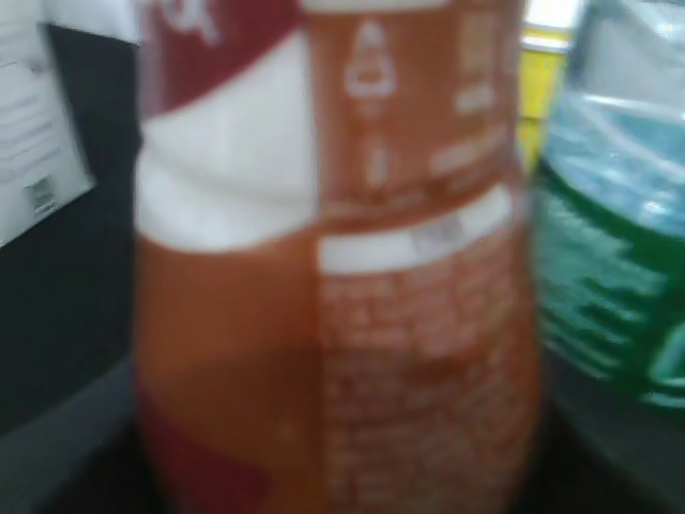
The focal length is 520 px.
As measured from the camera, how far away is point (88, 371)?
0.734 feet
